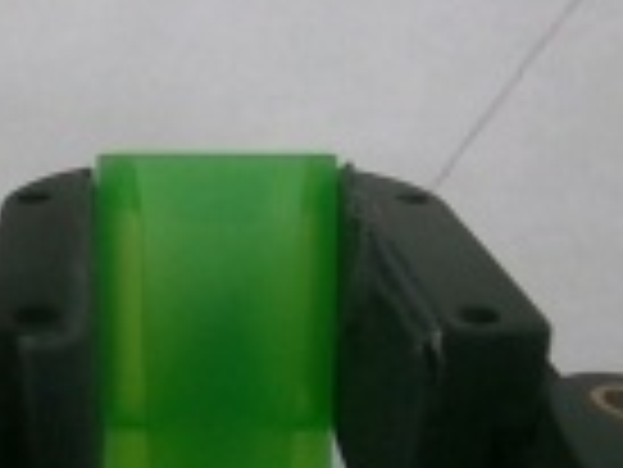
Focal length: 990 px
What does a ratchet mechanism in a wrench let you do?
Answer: It lets you turn a fastener in one direction while swinging the handle back freely without removing the wrench.
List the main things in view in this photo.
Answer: Gripper jaws, green translucent object, pale surface
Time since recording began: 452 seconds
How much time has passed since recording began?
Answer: 452 seconds have passed since recording began.
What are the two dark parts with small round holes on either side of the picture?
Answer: Gripper jaws
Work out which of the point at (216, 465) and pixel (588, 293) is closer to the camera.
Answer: the point at (216, 465)
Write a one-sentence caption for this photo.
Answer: A translucent green object sits between the two dark jaws of a gripper, against a pale grey background.
